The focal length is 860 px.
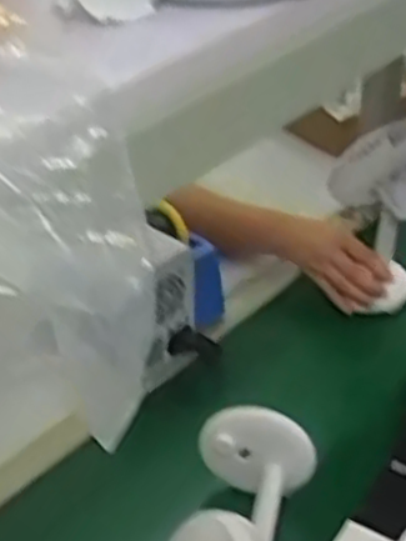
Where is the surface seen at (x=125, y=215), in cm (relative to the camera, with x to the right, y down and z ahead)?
(-2.9, -2.0, 32.8)

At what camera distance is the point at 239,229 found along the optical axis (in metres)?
1.095

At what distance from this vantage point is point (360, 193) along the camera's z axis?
1.027 metres

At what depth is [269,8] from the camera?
428 millimetres

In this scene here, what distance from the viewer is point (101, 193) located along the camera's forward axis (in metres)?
0.324

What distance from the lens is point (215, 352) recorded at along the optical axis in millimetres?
1030

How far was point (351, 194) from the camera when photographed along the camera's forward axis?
1033mm

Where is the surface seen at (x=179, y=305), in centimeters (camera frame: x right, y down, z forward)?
(-2.7, 4.1, 96.9)

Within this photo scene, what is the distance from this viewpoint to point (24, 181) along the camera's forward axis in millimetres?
319

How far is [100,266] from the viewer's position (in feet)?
1.043

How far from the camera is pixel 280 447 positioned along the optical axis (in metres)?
0.811

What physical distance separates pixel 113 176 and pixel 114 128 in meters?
0.027

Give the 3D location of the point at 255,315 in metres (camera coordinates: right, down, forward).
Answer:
(0.068, 0.060, 1.116)
